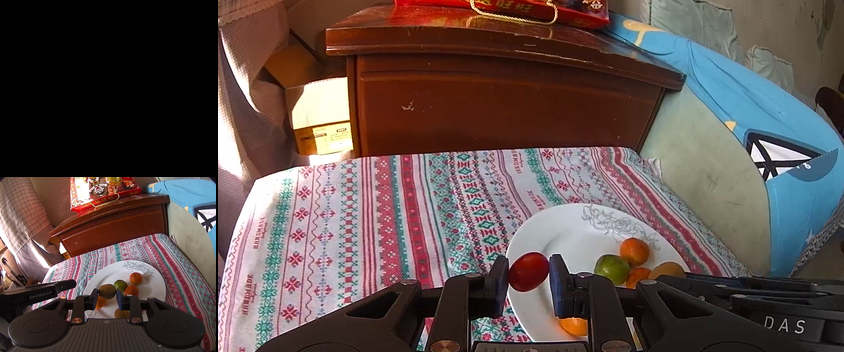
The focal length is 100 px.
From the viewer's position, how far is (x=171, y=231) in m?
0.315

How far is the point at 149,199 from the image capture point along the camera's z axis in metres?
0.255

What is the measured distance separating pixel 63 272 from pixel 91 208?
0.362 meters

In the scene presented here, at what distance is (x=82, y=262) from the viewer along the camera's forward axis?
1.324ft

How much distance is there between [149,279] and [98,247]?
26.0 cm

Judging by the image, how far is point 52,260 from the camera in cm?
59.3

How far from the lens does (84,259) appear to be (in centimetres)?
41.0

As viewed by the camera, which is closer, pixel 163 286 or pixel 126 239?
pixel 163 286

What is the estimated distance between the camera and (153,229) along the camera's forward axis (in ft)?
1.127

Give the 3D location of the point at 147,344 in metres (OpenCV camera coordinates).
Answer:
(0.020, 0.038, 0.035)

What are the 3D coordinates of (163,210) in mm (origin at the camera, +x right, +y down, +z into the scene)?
(211, -212, 287)

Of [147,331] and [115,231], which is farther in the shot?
[115,231]

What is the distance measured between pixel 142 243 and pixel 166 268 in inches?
5.96

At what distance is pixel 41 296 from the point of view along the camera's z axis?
120 millimetres

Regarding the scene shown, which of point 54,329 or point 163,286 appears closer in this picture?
point 54,329

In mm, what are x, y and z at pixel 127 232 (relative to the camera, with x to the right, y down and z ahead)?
(79, -135, 363)

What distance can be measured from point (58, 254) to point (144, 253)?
542 mm

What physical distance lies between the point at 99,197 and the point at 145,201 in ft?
0.951

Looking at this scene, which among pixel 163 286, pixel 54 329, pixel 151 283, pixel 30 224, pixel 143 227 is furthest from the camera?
pixel 30 224

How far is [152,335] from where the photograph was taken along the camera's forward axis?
0.040 metres

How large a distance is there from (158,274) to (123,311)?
0.126 metres

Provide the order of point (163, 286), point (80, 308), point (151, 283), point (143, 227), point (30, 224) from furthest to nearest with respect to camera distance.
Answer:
point (30, 224) → point (143, 227) → point (151, 283) → point (163, 286) → point (80, 308)

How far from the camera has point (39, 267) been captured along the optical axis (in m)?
0.568
